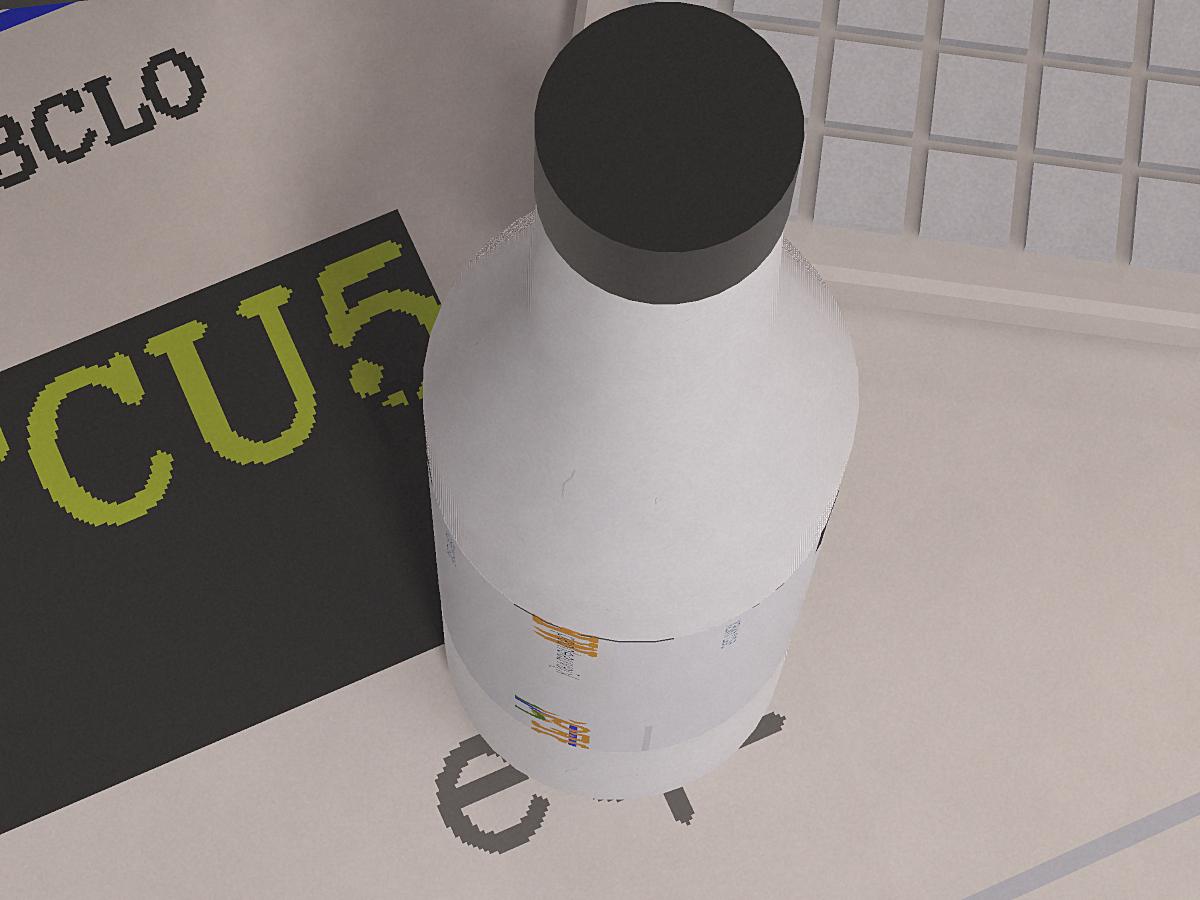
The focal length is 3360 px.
Is the separation between the point at (591, 765) and the camera under 980 millimeters? Yes or no?
Answer: yes
Estimate the distance between the camera and the bottle at pixel (638, 415). Report lengths in mm. Roughly is fine.
Answer: 420
The bottle at pixel (638, 415) and the point at (591, 765): distance, in mm? Roughly is fine.
Answer: 150
